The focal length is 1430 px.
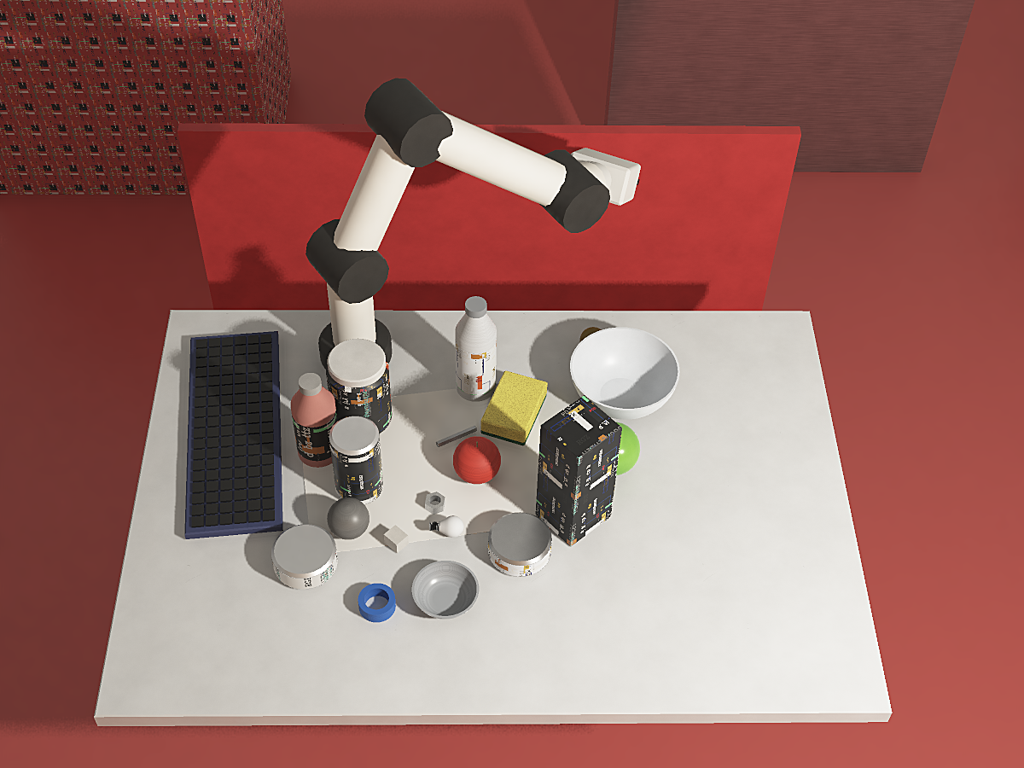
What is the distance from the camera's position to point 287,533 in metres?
1.89

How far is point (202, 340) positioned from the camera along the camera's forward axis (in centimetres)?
213.5

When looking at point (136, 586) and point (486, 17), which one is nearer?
point (136, 586)

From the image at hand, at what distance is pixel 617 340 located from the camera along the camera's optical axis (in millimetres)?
2116

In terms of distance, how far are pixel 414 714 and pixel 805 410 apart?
73.9 centimetres

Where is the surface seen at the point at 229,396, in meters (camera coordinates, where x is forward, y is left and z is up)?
(2.066, 0.407, -0.018)

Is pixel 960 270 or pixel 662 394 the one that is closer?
pixel 662 394

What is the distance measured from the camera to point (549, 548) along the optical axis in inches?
74.40

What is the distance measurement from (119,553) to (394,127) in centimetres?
135.5

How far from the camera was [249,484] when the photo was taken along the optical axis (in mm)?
1966

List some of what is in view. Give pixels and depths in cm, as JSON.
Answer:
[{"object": "sponge", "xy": [514, 408], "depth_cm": 204.4}]

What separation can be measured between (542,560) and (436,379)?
367 millimetres

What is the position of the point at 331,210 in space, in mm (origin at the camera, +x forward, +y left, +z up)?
(2435, 307, 296)

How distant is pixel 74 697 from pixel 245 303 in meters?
0.79

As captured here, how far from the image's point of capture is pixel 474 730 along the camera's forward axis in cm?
261.1

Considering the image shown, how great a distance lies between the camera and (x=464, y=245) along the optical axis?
8.214 ft

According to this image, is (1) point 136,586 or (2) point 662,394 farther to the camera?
(2) point 662,394

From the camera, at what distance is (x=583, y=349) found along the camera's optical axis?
2093 millimetres
